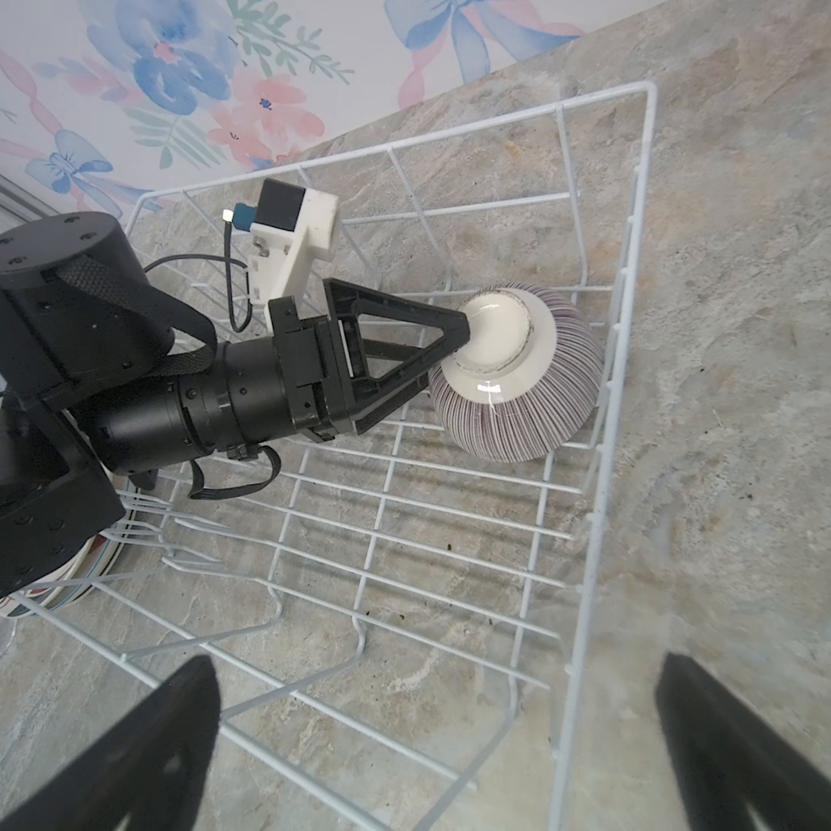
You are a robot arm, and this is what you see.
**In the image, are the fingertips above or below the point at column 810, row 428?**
Below.

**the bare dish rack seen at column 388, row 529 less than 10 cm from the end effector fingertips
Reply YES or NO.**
NO.

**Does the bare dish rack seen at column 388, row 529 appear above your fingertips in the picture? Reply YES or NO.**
YES.

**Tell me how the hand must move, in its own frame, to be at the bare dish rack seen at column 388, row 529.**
3.4 cm to the left; 13.9 cm down; 21.2 cm forward.

